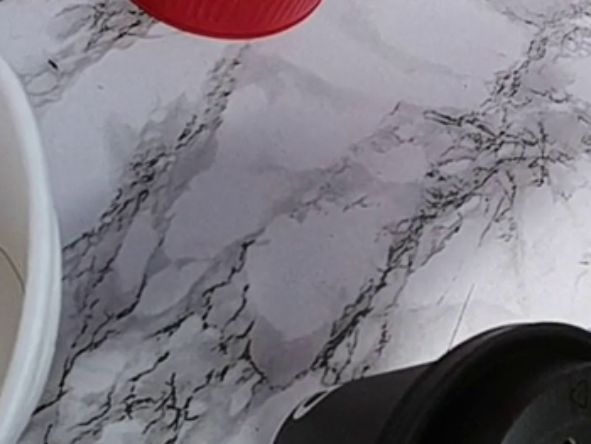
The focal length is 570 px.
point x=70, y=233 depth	18.7 centimeters
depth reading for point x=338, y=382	20.7 centimeters
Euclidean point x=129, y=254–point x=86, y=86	6.7 centimeters
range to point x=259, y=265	20.8 centimeters
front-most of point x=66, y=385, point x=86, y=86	point x=66, y=385
